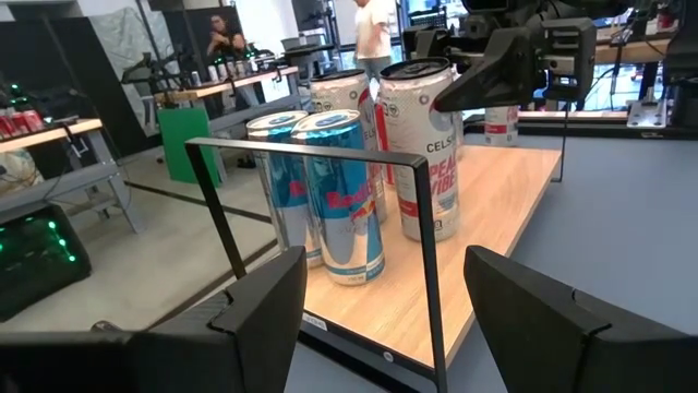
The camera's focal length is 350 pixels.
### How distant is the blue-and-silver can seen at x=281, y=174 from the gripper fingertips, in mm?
199

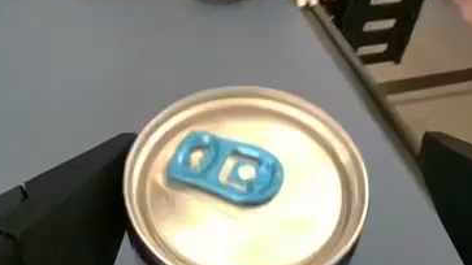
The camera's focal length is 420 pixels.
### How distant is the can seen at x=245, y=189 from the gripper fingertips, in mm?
23

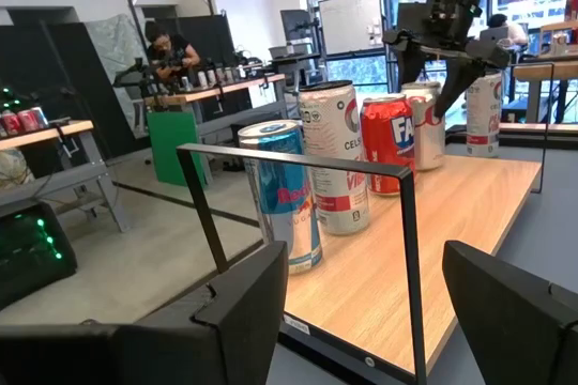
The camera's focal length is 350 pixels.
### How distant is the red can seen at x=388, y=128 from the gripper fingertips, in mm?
330

